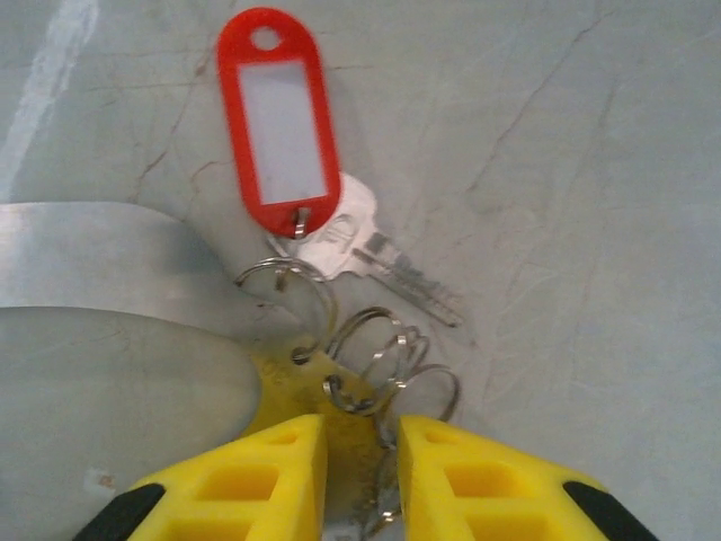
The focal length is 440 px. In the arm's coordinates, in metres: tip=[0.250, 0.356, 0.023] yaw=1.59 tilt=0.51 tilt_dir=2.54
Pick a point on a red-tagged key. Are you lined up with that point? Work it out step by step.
Red-tagged key: pixel (278, 118)
Spot straight below the gripper: (350, 423)
Gap right in the picture ≈ -0.015 m
Gap up in the picture ≈ 0.068 m
Picture right, in the arm's axes = (cos(yaw), sin(yaw)) = (cos(1.59), sin(1.59)) = (-0.019, 1.000)
Picture up, in the arm's axes = (-sin(yaw), cos(yaw)) = (-1.000, -0.019)
Move = gap right · picture right + gap up · picture up = -0.015 · (-0.019, 1.000) + 0.068 · (-1.000, -0.019) = (-0.068, -0.016) m
Target = tip + move = (0.250, 0.356) + (-0.068, -0.016) = (0.182, 0.340) m
Distance to move = √((-0.068)² + (-0.016)²) = 0.070 m
Lined up (within 0.02 m)? 0.070 ≥ 0.02, so no
